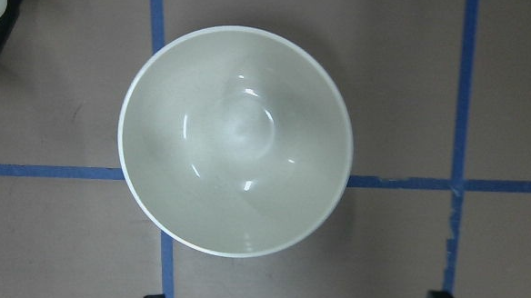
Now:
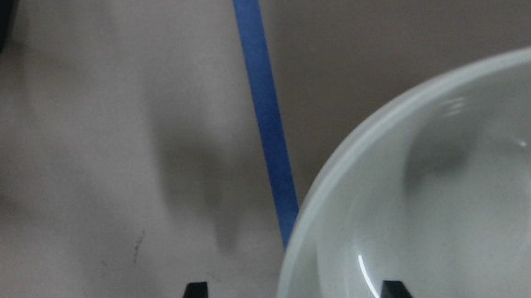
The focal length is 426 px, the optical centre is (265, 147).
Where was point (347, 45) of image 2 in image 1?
[230, 20]
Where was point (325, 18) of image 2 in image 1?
[218, 2]
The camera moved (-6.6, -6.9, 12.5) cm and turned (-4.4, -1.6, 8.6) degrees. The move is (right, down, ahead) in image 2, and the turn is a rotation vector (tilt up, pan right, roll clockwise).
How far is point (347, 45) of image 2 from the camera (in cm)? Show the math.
Same point in image 1: (230, 20)
Lens distortion: small
Corrected for the turn = (230, 20) rotated by (4.4, 1.6, -8.6) degrees = (220, -10)
Parallax in x = 220 − 347 = -127 px
Pixels from centre = 220 − 265 = -45 px
Depth = (focal length × move right − pixels from centre × move ahead) / parallax = (426 × (-6.6) − (-45) × 12.5) / (-127) = (-2811.6 − (-562.5)) / (-127) = -2249.1 / (-127) = 17.7 cm
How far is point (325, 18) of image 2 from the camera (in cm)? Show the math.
Same point in image 1: (218, 2)
Lens distortion: small
Corrected for the turn = (218, 2) rotated by (4.4, 1.6, -8.6) degrees = (205, -27)
Parallax in x = 205 − 325 = -120 px
Pixels from centre = 205 − 265 = -60 px
Depth = (focal length × move right − pixels from centre × move ahead) / parallax = (426 × (-6.6) − (-60) × 12.5) / (-120) = (-2811.6 − (-750)) / (-120) = -2061.6 / (-120) = 17.2 cm
